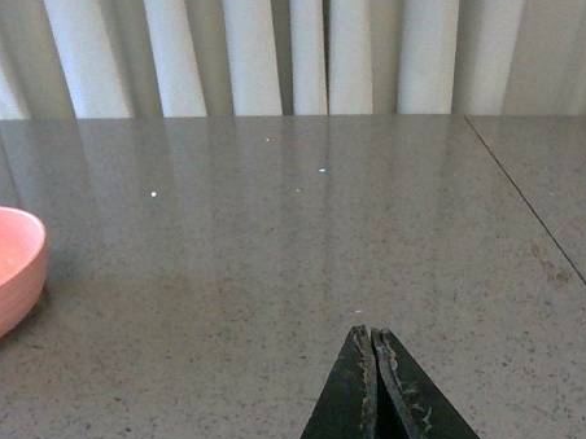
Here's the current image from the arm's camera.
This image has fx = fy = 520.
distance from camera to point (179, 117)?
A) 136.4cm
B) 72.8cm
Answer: B)
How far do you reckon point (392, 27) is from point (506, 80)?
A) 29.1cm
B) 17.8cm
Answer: B)
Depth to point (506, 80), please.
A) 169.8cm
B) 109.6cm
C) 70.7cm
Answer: C)
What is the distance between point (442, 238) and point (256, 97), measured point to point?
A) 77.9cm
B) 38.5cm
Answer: B)
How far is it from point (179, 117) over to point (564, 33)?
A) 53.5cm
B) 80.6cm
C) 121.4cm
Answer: A)
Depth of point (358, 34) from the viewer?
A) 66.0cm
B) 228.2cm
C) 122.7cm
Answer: A)
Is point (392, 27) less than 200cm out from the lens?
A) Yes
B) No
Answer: A)
